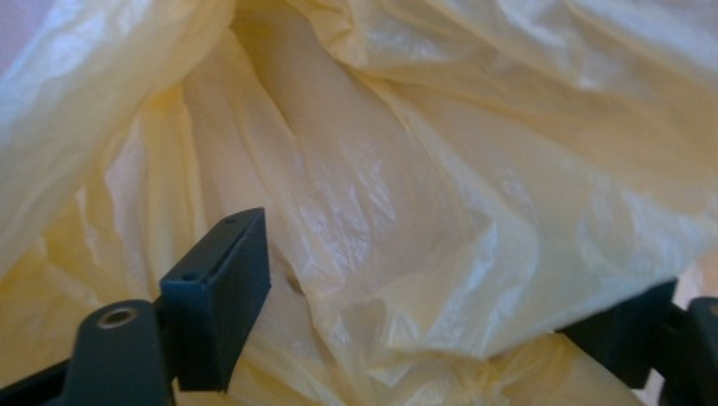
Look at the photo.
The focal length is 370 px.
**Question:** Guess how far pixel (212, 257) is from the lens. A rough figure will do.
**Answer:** 7 cm

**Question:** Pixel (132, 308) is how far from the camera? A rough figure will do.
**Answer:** 6 cm

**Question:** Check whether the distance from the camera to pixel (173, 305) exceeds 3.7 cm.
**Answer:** Yes

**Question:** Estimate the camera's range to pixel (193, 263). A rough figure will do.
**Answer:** 7 cm

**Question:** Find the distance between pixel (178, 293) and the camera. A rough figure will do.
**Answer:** 7 cm

